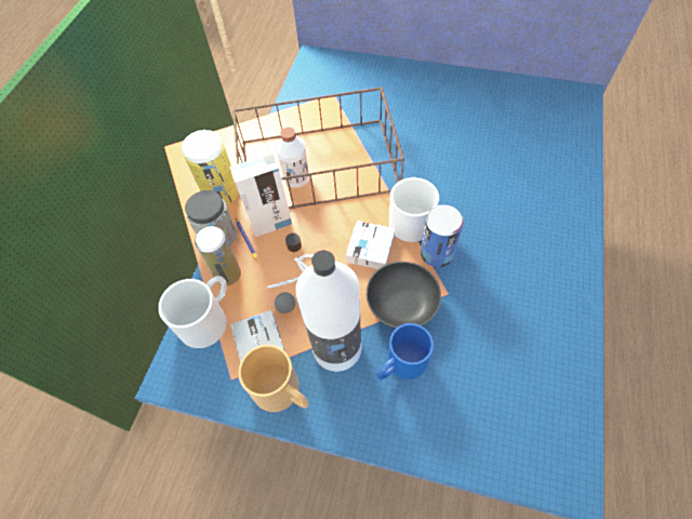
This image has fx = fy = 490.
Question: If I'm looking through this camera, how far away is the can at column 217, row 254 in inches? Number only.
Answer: 33.5

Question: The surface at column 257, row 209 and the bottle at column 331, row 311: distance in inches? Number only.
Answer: 14.3

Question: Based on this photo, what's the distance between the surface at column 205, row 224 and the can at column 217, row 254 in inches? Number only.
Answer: 3.6

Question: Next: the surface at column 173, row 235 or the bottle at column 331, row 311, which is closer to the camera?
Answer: bottle at column 331, row 311

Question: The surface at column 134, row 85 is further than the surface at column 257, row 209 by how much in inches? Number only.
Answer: 8.1

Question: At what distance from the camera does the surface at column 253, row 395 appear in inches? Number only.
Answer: 29.3

